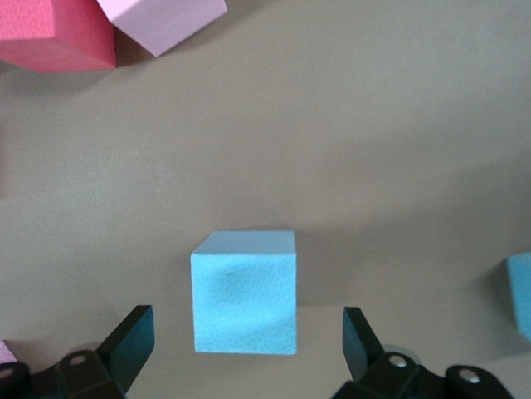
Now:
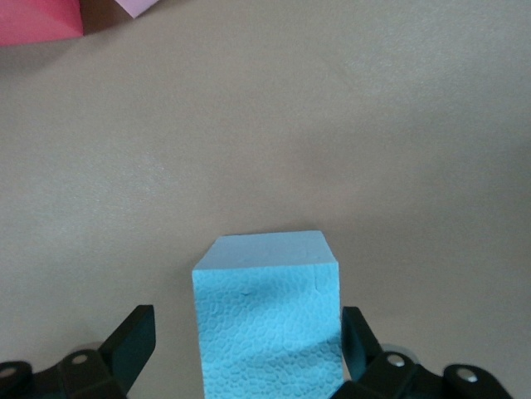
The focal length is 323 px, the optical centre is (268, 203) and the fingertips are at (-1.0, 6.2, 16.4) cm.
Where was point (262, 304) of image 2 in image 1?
[240, 281]
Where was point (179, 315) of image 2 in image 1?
[179, 291]
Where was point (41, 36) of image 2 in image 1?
[83, 67]
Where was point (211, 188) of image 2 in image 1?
[209, 192]
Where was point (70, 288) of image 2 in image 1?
[93, 265]
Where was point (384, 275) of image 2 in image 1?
[340, 269]
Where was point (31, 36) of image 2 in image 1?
[76, 68]
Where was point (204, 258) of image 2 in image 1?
[200, 246]
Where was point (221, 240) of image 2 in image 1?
[215, 234]
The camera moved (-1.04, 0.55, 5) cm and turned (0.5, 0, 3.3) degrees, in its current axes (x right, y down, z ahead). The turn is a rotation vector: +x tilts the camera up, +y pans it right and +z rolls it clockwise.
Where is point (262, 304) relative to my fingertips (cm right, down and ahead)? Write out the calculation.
Same point in image 1: (240, 281)
Lens distortion: small
Without the rotation = (240, 281) rotated by (-0.5, 0, -3.3) degrees = (245, 285)
Shift in y = 285 - 304 = -19 px
Pixels from centre = 285 - 203 = 82 px
Depth = (focal length * move down - pixels from centre * move ahead) / shift = (323 * 0.55 - 82 * 5) / (-19) = (177.65 - 410) / (-19) = -232.35 / (-19) = 12.2 cm
Right of the camera = (x - centre x) * depth / focal length = (262 - 268) * 12.2 / 323 = -0.2 cm
Down from the camera = (y - centre y) * depth / focal length = (304 - 203) * 12.2 / 323 = 3.8 cm
Offset = (right, down, depth) - fingertips = (-0.2, 3.8, 12.2) - (-1.0, 6.2, 16.4) = (0.8, -2.4, -4.2) cm
If I closed now, would that point be between the fingertips? no
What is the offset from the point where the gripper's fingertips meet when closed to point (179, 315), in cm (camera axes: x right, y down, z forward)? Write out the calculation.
Same point in image 1: (179, 291)
Lens distortion: small
Without the rotation = (179, 291) rotated by (-0.5, 0, -3.3) degrees = (184, 299)
Shift in y = 299 - 315 = -16 px
Pixels from centre = 299 - 203 = 96 px
Depth = (focal length * move down - pixels from centre * move ahead) / shift = (323 * 0.55 - 96 * 5) / (-16) = (177.65 - 480) / (-16) = -302.35 / (-16) = 18.9 cm
Right of the camera = (x - centre x) * depth / focal length = (179 - 268) * 18.9 / 323 = -5.2 cm
Down from the camera = (y - centre y) * depth / focal length = (315 - 203) * 18.9 / 323 = 6.6 cm
Offset = (right, down, depth) - fingertips = (-5.2, 6.6, 18.9) - (-1.0, 6.2, 16.4) = (-4.2, 0.4, 2.5) cm
If I closed now, would that point be between the fingertips? no
